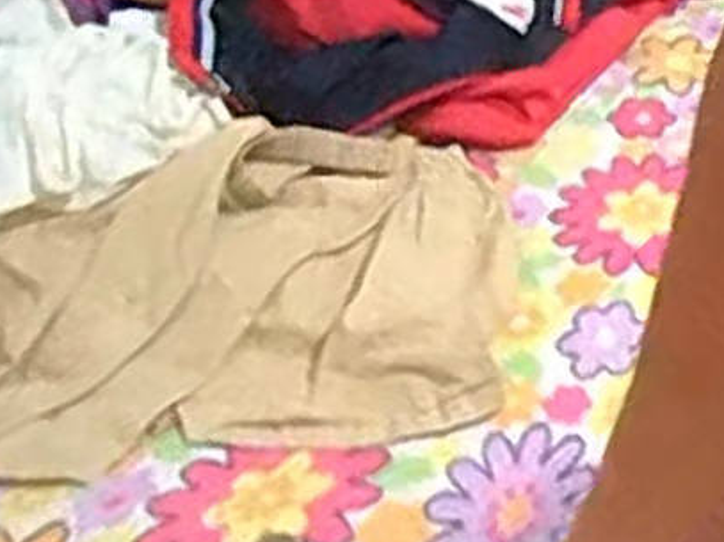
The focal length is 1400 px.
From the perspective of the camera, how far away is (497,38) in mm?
1164

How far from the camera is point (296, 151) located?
3.416 feet

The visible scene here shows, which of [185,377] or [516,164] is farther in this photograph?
[516,164]

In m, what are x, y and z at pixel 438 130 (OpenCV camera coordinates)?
(0.061, -0.110, 1.103)

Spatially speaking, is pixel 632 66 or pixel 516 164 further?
pixel 632 66

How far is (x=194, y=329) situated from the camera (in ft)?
3.00

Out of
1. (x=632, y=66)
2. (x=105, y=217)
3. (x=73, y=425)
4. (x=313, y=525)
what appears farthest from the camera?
(x=632, y=66)

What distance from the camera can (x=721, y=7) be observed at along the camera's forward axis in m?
1.28

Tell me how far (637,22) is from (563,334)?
45.1 centimetres

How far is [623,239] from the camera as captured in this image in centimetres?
97.9

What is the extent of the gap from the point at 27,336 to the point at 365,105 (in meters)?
0.32

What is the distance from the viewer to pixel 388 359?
860 millimetres

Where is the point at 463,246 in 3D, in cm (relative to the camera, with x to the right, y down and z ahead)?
(7.1, -1.7, 97.8)

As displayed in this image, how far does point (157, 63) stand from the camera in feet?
3.39

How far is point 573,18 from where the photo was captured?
1.22m

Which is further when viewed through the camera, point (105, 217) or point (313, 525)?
point (105, 217)

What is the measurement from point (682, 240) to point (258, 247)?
604 mm

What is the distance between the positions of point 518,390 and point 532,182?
0.831 feet

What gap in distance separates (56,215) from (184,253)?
9.8 cm

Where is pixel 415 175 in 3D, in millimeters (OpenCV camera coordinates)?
(41, -72, 1063)

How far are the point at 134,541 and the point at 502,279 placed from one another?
301 millimetres

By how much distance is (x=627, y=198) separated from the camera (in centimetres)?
102.1

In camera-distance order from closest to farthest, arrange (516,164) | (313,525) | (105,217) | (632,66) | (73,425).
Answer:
(313,525)
(73,425)
(105,217)
(516,164)
(632,66)
